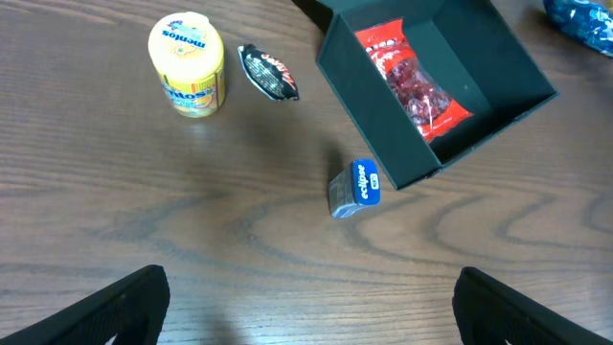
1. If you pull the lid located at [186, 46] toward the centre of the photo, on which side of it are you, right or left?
right
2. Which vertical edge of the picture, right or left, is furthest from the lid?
right
